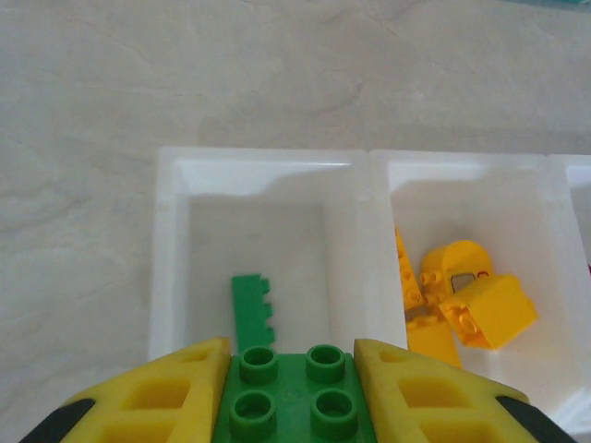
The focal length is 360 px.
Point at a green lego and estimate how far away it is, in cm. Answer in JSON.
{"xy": [273, 405], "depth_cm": 6.7}
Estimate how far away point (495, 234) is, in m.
0.263
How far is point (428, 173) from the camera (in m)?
0.230
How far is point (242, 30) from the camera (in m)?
0.315
